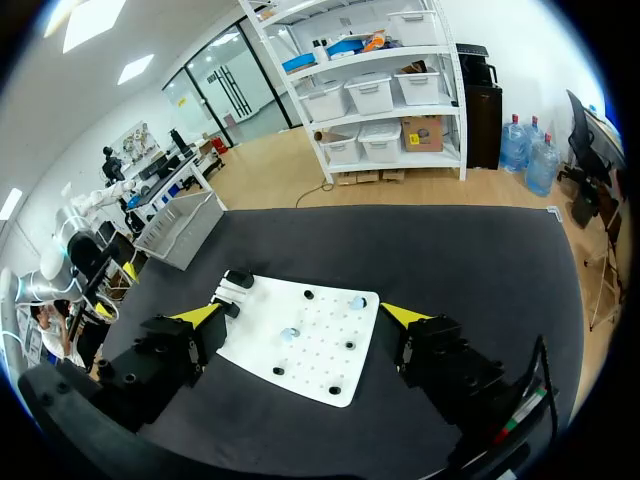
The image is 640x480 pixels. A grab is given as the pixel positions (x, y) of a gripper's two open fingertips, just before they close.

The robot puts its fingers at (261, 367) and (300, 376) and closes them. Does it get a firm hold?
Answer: Yes

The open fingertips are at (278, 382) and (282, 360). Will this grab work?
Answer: Yes

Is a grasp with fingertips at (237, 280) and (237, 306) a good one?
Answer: No

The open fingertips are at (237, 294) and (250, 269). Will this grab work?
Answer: Yes

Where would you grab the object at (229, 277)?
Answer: [[237, 299], [248, 265]]

